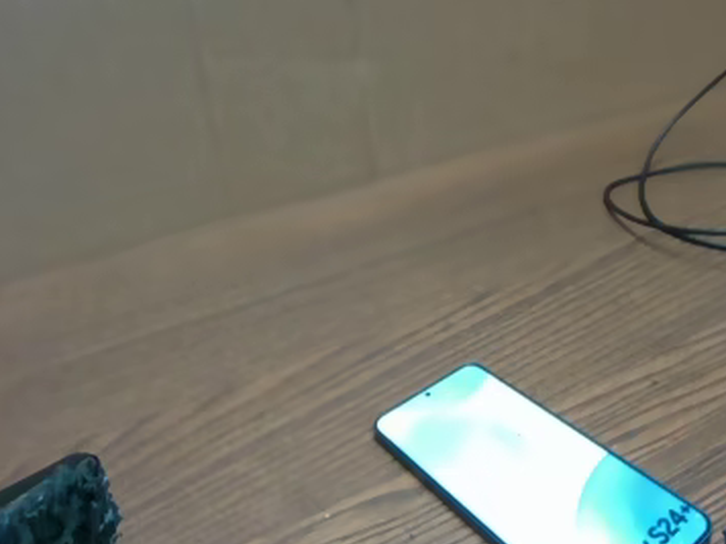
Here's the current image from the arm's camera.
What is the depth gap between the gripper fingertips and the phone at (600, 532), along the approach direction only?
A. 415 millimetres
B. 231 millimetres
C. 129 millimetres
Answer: C. 129 millimetres
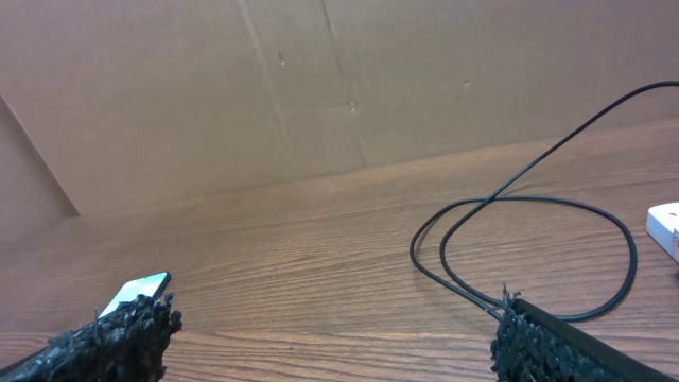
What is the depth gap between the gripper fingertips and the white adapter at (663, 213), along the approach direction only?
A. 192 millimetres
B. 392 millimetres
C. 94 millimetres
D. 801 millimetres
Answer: A. 192 millimetres
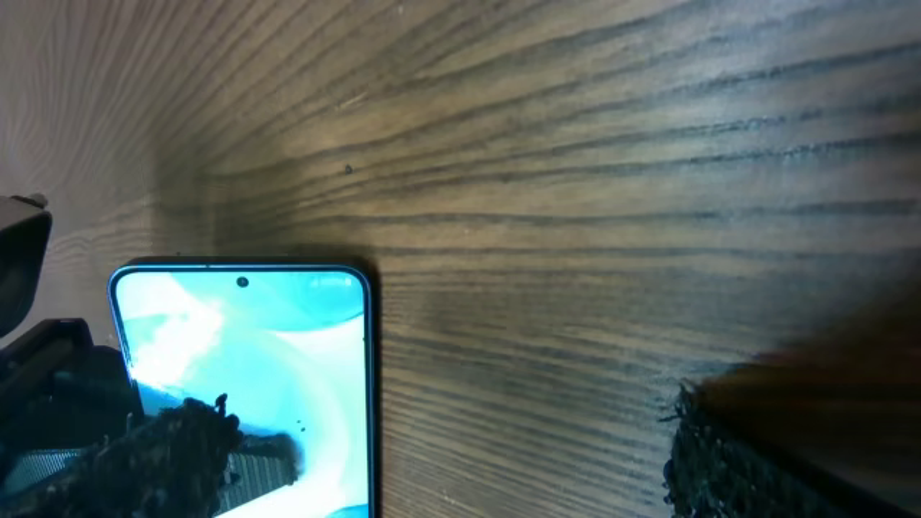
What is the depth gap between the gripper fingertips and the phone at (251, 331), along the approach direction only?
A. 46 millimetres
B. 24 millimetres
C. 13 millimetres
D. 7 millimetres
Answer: A. 46 millimetres
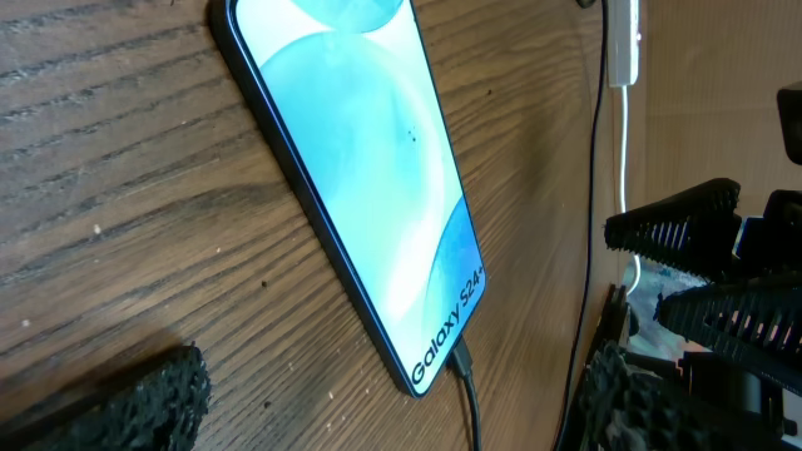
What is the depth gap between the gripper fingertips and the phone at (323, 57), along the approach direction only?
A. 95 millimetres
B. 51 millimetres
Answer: B. 51 millimetres
